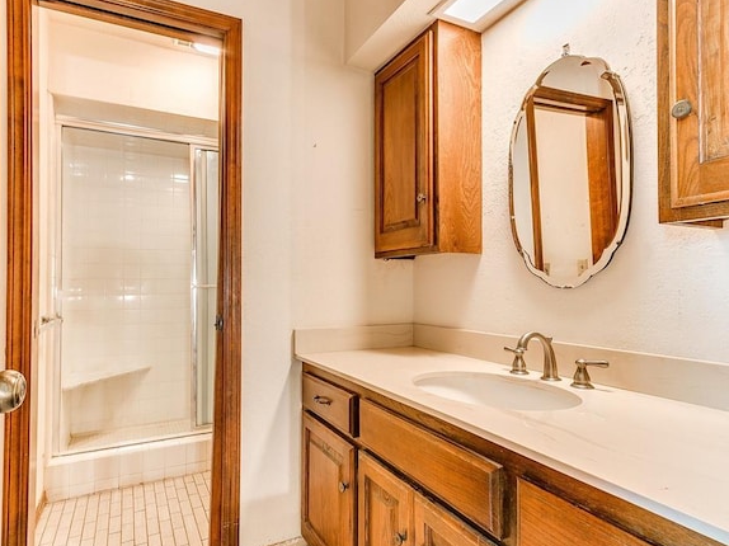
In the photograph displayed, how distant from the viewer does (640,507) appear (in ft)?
1.95

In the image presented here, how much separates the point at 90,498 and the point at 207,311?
1.20 meters

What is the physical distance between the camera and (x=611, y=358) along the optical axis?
3.91 ft

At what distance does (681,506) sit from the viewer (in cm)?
55

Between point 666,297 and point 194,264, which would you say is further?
point 194,264

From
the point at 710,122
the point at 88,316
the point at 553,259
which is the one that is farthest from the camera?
the point at 88,316

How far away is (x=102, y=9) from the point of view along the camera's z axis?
1553 mm

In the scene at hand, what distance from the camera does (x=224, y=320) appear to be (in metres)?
1.71

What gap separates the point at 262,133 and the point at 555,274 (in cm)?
125

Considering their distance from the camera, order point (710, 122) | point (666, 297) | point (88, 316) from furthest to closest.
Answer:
point (88, 316) > point (666, 297) > point (710, 122)

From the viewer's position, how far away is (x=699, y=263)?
1.02 metres

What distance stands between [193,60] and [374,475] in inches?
97.2

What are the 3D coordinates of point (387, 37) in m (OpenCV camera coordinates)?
(0.09, -0.93, 1.69)

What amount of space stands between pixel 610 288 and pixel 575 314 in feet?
0.44

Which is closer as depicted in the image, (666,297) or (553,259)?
(666,297)

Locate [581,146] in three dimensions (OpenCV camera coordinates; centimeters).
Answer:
(66, -39, 132)

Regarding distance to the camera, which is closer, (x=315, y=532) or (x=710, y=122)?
(x=710, y=122)

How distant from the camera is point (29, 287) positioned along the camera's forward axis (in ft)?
4.75

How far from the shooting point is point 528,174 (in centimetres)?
148

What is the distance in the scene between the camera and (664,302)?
3.58 ft

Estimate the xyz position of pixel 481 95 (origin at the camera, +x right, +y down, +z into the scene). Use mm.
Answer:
(457, -690, 1671)

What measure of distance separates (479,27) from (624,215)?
0.94 meters

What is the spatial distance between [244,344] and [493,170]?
3.91ft
